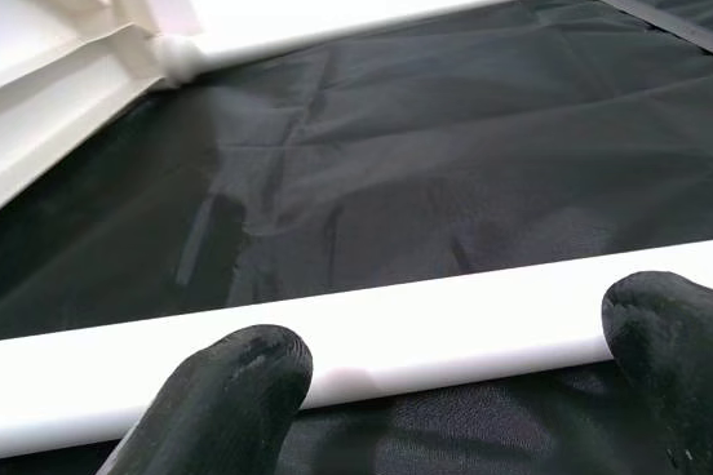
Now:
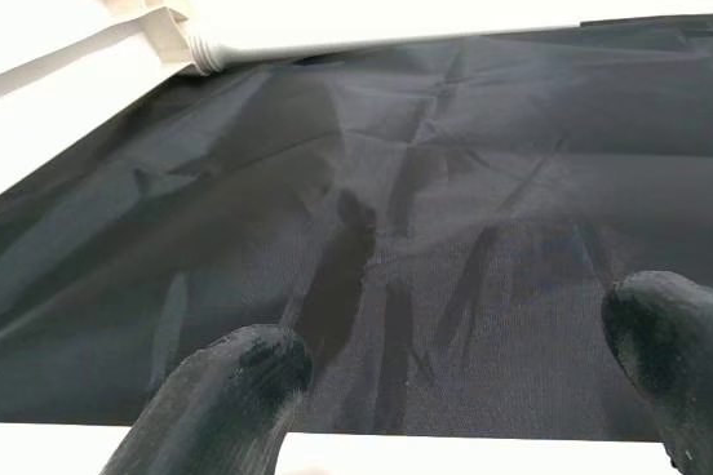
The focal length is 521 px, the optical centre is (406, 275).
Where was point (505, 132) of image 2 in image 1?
[369, 119]
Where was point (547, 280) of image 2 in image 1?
[400, 235]
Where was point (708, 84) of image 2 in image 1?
[547, 48]
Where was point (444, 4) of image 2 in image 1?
[315, 17]
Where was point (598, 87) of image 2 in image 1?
[453, 66]
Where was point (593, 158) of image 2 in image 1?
[444, 127]
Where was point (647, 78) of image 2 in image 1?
[496, 51]
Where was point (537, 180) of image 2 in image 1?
[395, 154]
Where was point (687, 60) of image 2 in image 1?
[532, 30]
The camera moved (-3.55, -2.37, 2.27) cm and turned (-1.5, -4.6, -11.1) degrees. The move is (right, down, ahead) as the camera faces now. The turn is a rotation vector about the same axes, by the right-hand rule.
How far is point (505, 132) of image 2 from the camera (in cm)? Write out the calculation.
Match in image 1: (369, 119)
Lens distortion: small
Corrected for the turn = (369, 119) rotated by (1.5, 4.6, 11.1) degrees = (443, 104)
Parallax in x = 443 − 505 = -62 px
Pixels from centre = 443 − 406 = 37 px
Depth = (focal length × move right − pixels from centre × move ahead) / parallax = (521 × (-3.55) − 37 × 2.27) / (-62) = (-1849.55 − 83.99) / (-62) = -1933.54 / (-62) = 31.2 cm
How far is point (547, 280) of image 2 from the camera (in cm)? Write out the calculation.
Match in image 1: (400, 235)
Lens distortion: small
Corrected for the turn = (400, 235) rotated by (1.5, 4.6, 11.1) degrees = (451, 225)
Parallax in x = 451 − 547 = -96 px
Pixels from centre = 451 − 406 = 45 px
Depth = (focal length × move right − pixels from centre × move ahead) / parallax = (521 × (-3.55) − 45 × 2.27) / (-96) = (-1849.55 − 102.15) / (-96) = -1951.7 / (-96) = 20.3 cm
